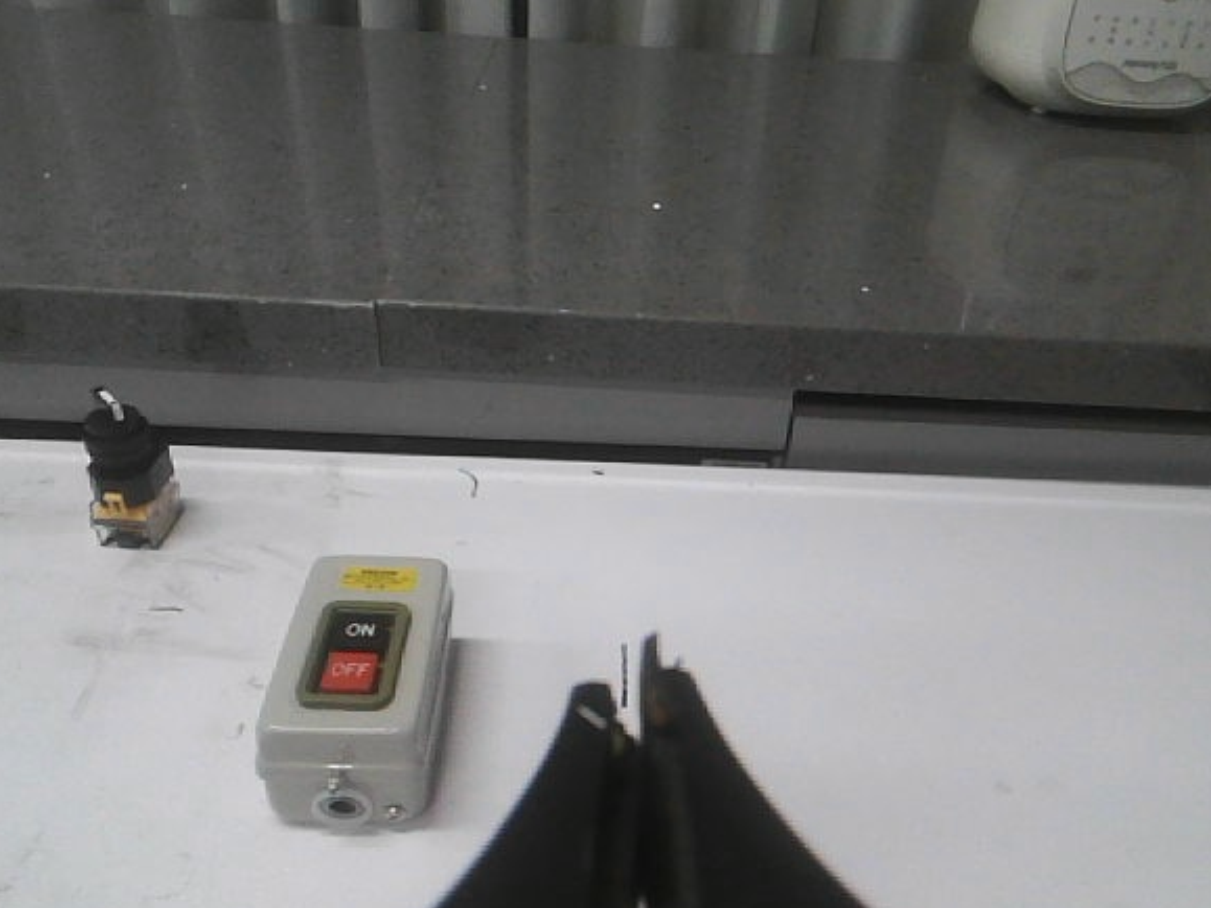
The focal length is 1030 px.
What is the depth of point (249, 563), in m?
0.49
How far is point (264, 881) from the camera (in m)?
0.36
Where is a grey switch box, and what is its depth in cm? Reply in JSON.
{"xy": [356, 693], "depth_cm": 35.8}
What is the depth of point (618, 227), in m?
0.62
